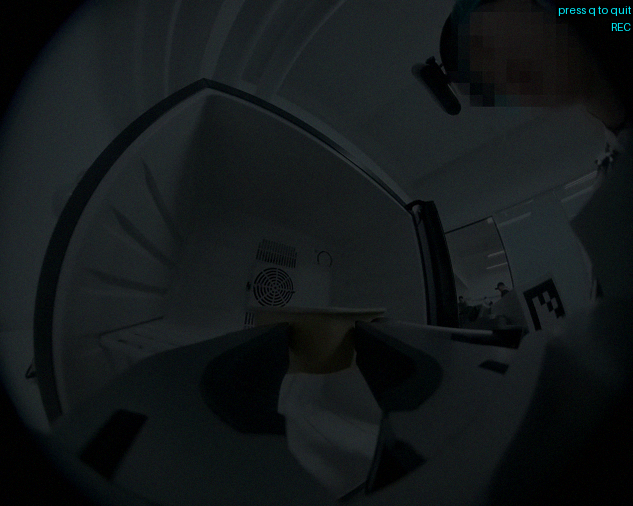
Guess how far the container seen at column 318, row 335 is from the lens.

8.8 centimeters.

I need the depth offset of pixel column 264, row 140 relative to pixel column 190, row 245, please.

-6.3 centimeters.

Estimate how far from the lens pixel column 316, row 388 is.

27.0 centimeters.

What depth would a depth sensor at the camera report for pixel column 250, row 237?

28.7 centimeters.

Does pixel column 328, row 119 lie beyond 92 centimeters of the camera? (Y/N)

Y.

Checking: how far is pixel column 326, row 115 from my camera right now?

133.7 centimeters.

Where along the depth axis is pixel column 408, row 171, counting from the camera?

222.3 centimeters.

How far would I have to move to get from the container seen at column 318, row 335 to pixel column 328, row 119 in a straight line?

205.2 centimeters.

